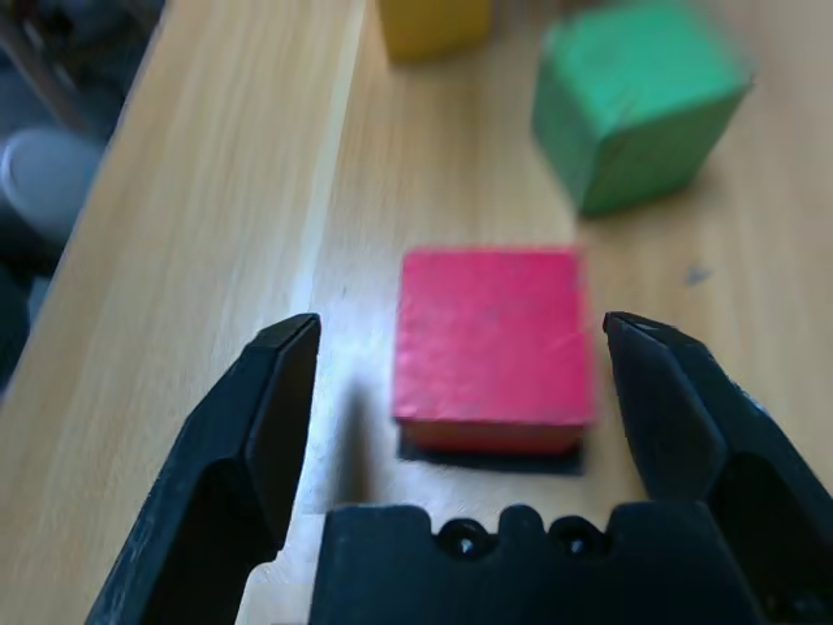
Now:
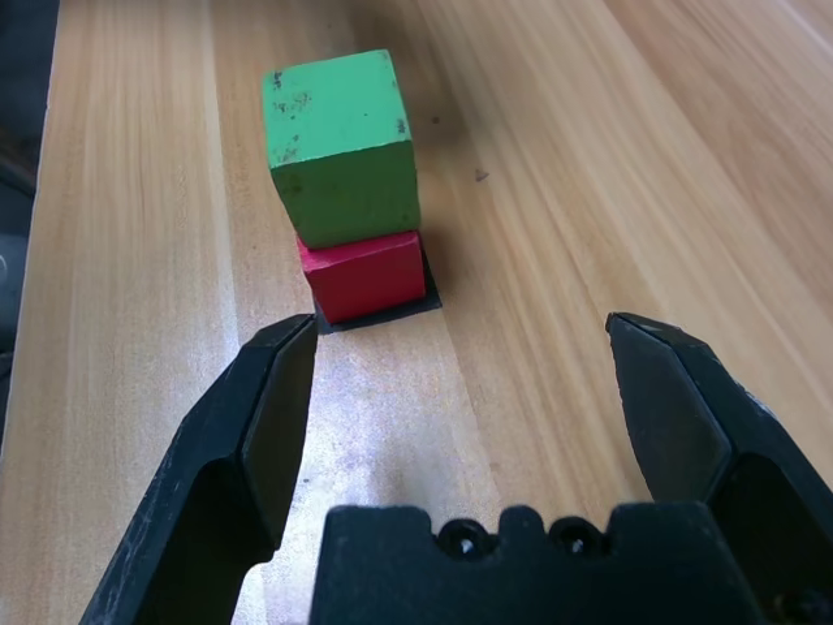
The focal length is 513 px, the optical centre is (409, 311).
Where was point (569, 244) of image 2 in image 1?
[813, 428]
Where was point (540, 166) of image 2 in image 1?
[790, 279]
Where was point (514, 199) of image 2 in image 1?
[736, 324]
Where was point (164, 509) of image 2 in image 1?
on the gripper
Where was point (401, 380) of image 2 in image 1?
hidden
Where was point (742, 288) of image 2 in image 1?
out of view
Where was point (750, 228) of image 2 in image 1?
out of view
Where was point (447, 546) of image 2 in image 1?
on the gripper
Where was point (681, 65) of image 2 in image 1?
out of view
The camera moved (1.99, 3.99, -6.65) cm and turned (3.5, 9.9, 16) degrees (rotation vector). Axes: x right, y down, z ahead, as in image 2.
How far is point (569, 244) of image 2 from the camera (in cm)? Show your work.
Match in image 1: (813, 428)
Lens distortion: small
Without the rotation = (813, 428) rotated by (-3.5, -9.9, -16) degrees = (707, 353)
Parallax in x = 707 - 569 = 138 px
Pixels from centre = 707 - 409 = 298 px
Depth = (focal length * move right - pixels from centre * move ahead) / parallax = (513 * 1.99 - 298 * (-6.65)) / 138 = (1020.87 - (-1981.7)) / 138 = 3002.57 / 138 = 21.8 cm
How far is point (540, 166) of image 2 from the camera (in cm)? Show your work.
Match in image 1: (790, 279)
Lens distortion: small
Without the rotation = (790, 279) rotated by (-3.5, -9.9, -16) degrees = (650, 230)
Parallax in x = 650 - 540 = 110 px
Pixels from centre = 650 - 409 = 241 px
Depth = (focal length * move right - pixels from centre * move ahead) / parallax = (513 * 1.99 - 241 * (-6.65)) / 110 = (1020.87 - (-1602.65)) / 110 = 2623.52 / 110 = 23.9 cm
